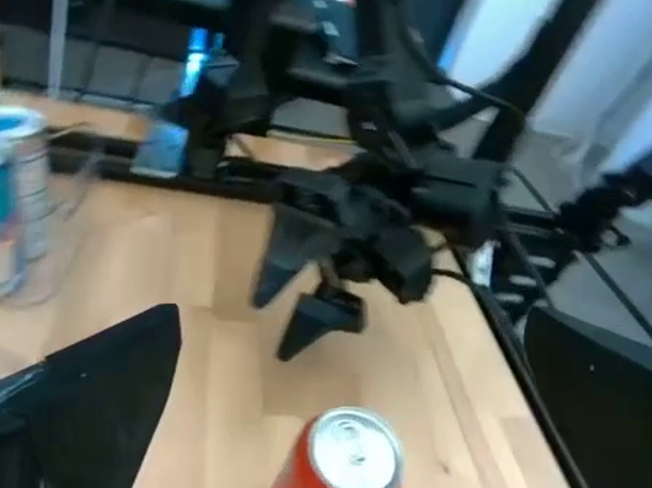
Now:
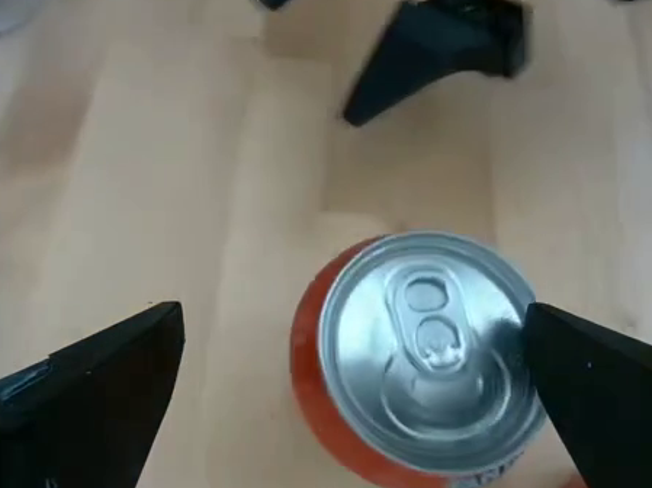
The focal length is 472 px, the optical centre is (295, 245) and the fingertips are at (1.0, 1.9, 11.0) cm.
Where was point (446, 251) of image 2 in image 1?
[360, 414]
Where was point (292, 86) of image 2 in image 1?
[236, 337]
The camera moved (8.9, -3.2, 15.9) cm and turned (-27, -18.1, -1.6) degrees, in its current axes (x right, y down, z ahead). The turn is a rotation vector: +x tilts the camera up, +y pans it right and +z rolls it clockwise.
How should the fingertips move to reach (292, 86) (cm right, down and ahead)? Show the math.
Same point in image 1: (236, 337)
Lens distortion: small
With the camera's turn undone = (236, 337) rotated by (27, 18.1, 1.6) degrees = (390, 108)
Parallax in x = 390 - 292 = 98 px
Pixels from centre = 390 - 295 = 95 px
Depth = (focal length · move right - pixels from centre · move ahead) / parallax = (472 · 8.9 - 95 · 15.9) / 98 = (4200.8 - 1510.5) / 98 = 2690.3 / 98 = 27.5 cm
Right of the camera = (x - centre x) · depth / focal length = (292 - 295) · 27.5 / 472 = -0.2 cm
Down from the camera = (y - centre y) · depth / focal length = (86 - 245) · 27.5 / 472 = -9.3 cm
Offset = (right, down, depth) - fingertips = (-0.2, -9.3, 27.5) - (1.0, 1.9, 11.0) = (-1.2, -11.2, 16.5) cm
Between the fingers? no
